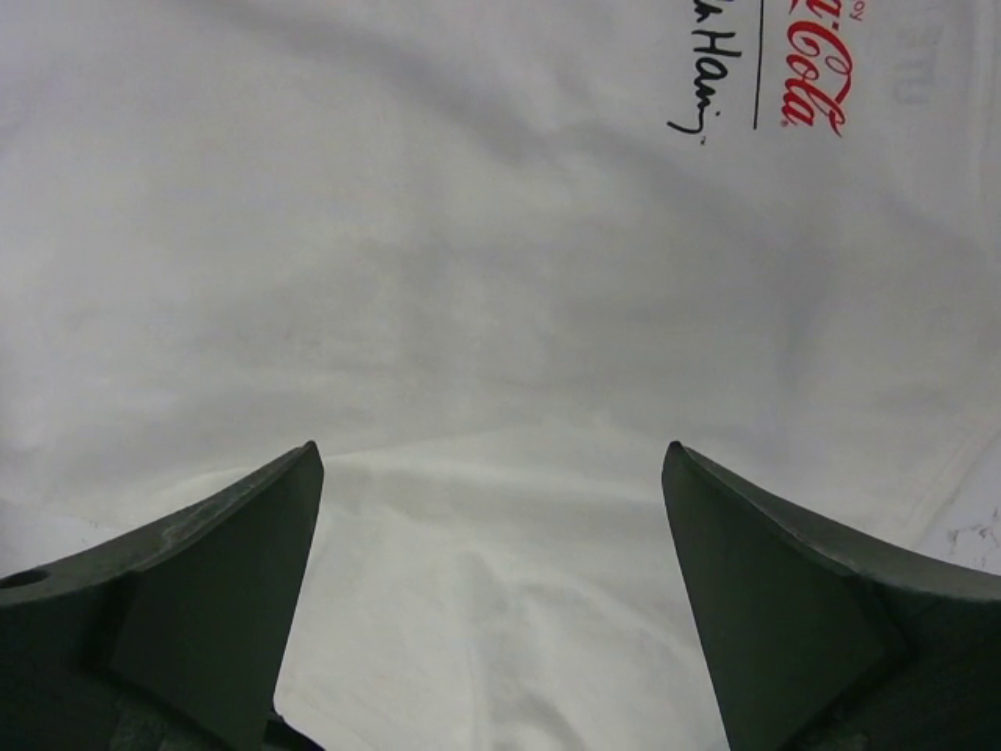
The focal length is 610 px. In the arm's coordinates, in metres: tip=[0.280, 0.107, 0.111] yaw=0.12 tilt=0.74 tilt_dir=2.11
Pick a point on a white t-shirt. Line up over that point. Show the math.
White t-shirt: pixel (491, 249)
Going straight down, the gripper lands at: (580, 382)
Gap right in the picture ≈ -0.036 m
Gap up in the picture ≈ 0.051 m
Picture right, in the arm's axes = (cos(yaw), sin(yaw)) = (cos(0.12), sin(0.12)) = (0.993, 0.120)
Picture up, in the arm's axes = (-sin(yaw), cos(yaw)) = (-0.120, 0.993)
Move = gap right × picture right + gap up × picture up = -0.036 × (0.993, 0.120) + 0.051 × (-0.120, 0.993) = (-0.042, 0.046) m
Goal = tip + move = (0.280, 0.107) + (-0.042, 0.046) = (0.238, 0.153) m
Distance to move = √((-0.042)² + 0.046²) = 0.062 m
Lined up before the move (within 0.02 m)? 0.062 ≥ 0.02, so no
